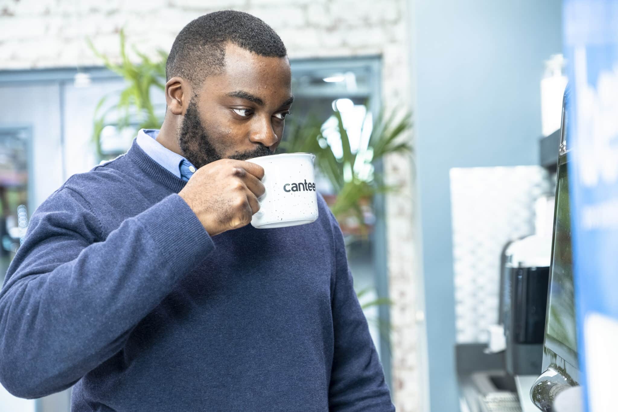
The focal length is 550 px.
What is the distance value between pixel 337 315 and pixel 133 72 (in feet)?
5.12

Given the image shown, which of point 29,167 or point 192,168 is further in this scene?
point 29,167

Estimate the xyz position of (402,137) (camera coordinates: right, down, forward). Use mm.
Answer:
(452, -332, 2684)

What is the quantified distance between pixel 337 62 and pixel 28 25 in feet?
5.13

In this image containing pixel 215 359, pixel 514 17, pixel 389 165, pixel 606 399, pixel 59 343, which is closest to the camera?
pixel 606 399

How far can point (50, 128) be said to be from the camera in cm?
286

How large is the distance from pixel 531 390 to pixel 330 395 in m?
0.50

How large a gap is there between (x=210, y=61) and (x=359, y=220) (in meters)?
1.69

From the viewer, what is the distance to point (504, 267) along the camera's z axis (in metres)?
1.55

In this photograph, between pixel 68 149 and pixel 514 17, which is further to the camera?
pixel 68 149

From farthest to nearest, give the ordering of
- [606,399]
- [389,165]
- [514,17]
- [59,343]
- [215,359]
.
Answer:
[389,165], [514,17], [215,359], [59,343], [606,399]

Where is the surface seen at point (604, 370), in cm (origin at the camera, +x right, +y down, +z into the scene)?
(15, 8, 29)

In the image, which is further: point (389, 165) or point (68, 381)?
point (389, 165)

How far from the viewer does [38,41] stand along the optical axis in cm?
279

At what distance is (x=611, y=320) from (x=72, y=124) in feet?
9.81

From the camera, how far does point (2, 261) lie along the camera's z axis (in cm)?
278

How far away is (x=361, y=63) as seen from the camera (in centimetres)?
282

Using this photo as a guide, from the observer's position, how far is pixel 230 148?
30.8 inches

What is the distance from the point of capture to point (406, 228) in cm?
274

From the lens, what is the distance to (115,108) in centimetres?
229

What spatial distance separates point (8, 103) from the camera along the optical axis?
2852 millimetres

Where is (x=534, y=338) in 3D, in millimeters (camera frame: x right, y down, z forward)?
(497, 292, 1218)

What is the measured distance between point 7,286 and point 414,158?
2119 mm
